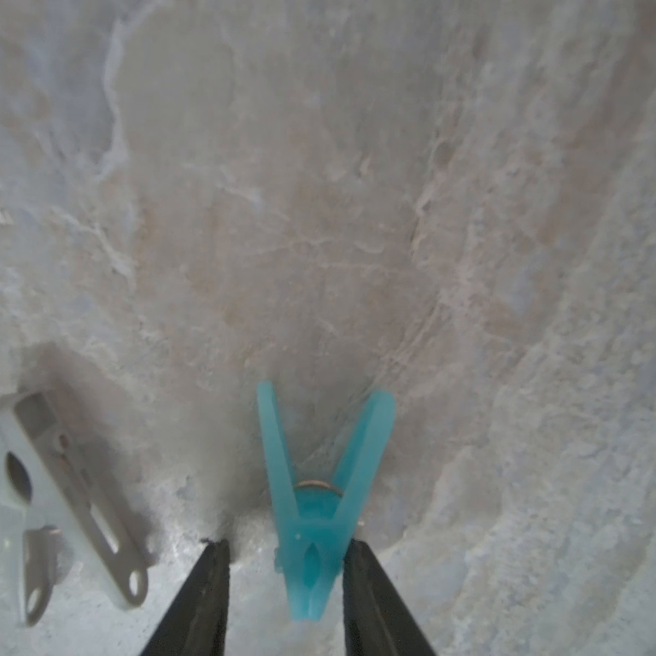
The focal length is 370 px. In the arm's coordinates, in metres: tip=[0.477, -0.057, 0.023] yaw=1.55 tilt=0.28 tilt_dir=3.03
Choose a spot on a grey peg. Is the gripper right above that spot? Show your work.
Grey peg: at (60, 499)
Where the gripper would land: (287, 558)
Error right in the picture ~ -0.051 m
Error up in the picture ~ 0.020 m
Picture right, in the arm's axes = (cos(yaw), sin(yaw)) = (cos(1.55), sin(1.55)) = (0.021, 1.000)
Picture up, in the arm's axes = (-sin(yaw), cos(yaw)) = (-1.000, 0.021)
Move = error right * picture right + error up * picture up = -0.051 * (0.021, 1.000) + 0.020 * (-1.000, 0.021) = (-0.021, -0.051) m
Target = tip + move = (0.477, -0.057) + (-0.021, -0.051) = (0.456, -0.108) m
Distance to move = sqrt((-0.021)**2 + (-0.051)**2) = 0.055 m
Lined up (within 0.02 m)? 0.055 >= 0.02, so no
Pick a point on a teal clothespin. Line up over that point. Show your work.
Teal clothespin: at (316, 499)
Where the gripper would land: (287, 558)
Error right in the picture ~ 0.007 m
Error up in the picture ~ 0.017 m
Picture right, in the arm's axes = (cos(yaw), sin(yaw)) = (cos(1.55), sin(1.55)) = (0.021, 1.000)
Picture up, in the arm's axes = (-sin(yaw), cos(yaw)) = (-1.000, 0.021)
Move = error right * picture right + error up * picture up = 0.007 * (0.021, 1.000) + 0.017 * (-1.000, 0.021) = (-0.017, 0.007) m
Target = tip + move = (0.477, -0.057) + (-0.017, 0.007) = (0.460, -0.050) m
Distance to move = sqrt((-0.017)**2 + 0.007**2) = 0.018 m
Already lined up (within 0.02 m)? 0.018 < 0.02, so yes
